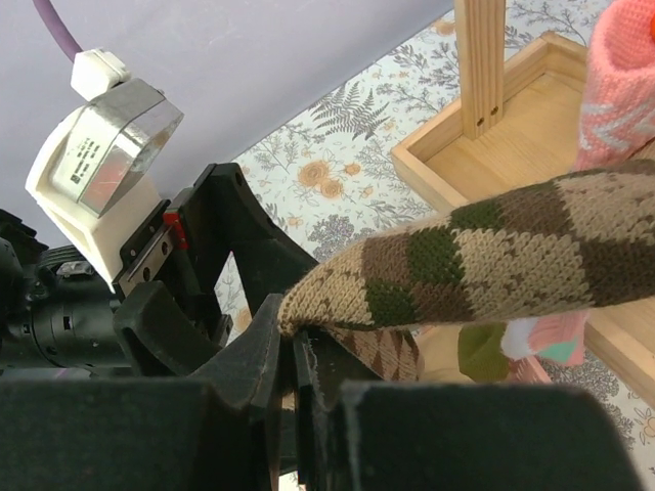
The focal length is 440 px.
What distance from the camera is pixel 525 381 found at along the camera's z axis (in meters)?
0.36

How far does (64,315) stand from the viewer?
0.635ft

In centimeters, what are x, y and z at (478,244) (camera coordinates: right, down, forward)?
(3.3, 0.0, 9.9)

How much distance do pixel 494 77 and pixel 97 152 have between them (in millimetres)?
455

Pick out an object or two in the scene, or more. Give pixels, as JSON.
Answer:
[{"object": "brown-beige argyle sock", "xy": [398, 351]}]

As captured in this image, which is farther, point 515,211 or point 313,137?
point 313,137

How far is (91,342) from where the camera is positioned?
19.3 centimetres

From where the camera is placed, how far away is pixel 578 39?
589 mm

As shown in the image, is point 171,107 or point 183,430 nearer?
point 183,430

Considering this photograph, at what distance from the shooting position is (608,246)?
97 millimetres

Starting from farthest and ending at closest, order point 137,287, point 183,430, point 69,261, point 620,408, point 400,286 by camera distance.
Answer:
1. point 620,408
2. point 69,261
3. point 137,287
4. point 400,286
5. point 183,430

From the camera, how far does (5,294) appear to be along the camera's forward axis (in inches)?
7.11

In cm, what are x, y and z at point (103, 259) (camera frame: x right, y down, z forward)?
(-8.5, 0.5, 16.1)

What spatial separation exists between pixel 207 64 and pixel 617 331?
567 millimetres

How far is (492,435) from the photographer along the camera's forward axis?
0.105 feet

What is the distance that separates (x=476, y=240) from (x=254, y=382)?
0.06m

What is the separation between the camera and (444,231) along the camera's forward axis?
0.10 meters

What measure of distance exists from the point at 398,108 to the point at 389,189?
13.4 centimetres
